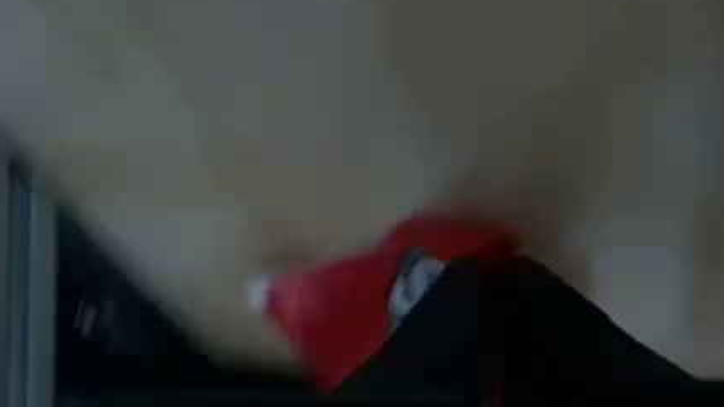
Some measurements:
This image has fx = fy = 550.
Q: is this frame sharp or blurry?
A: blurry, and dim too
Q: Relative to the camera, is point column 657, row 365 nearer than point column 83, row 176? Write 1 for yes and 0 for no.
A: 1
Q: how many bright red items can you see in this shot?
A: just one
Q: How far from the camera would you say the red wrapper seen at column 365, row 298 is (meters)? Roughly is fine.
A: 0.12 m
Q: How long would a straight line from the red wrapper seen at column 365, row 298 to point column 605, row 65 be (meters)? Roughly is fine.
A: 0.07 m
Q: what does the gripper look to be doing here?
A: It seems to be handling a soft red item, though the frame is too blurry to be certain.
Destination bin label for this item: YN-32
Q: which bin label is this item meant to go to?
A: YN-32
Q: Along the viewing direction, how far away is point column 721, row 135 (meters)? Roughly is fine.
A: 0.07 m
